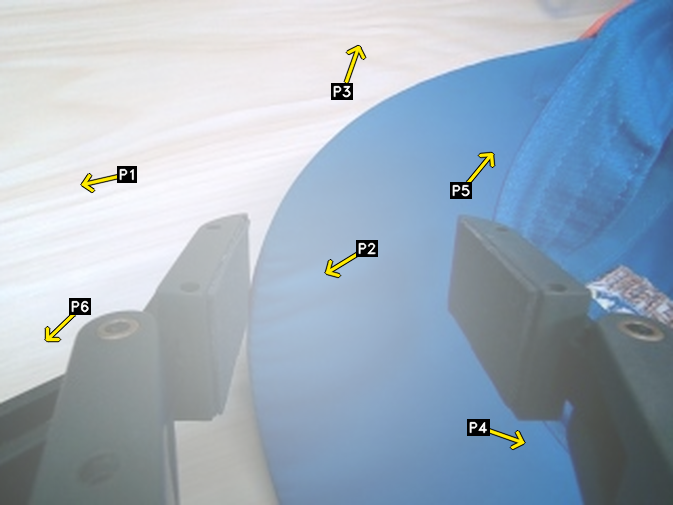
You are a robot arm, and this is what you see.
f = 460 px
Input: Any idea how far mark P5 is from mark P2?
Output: 7.3 centimetres
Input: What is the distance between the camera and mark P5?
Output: 15.3 centimetres
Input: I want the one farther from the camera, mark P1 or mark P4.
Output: mark P1
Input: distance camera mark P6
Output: 11.4 centimetres
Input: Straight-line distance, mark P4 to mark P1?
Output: 14.0 centimetres
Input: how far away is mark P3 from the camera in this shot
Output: 17.6 centimetres
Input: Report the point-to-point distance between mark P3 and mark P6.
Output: 14.5 centimetres
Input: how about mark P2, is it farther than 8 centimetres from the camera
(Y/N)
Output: Y
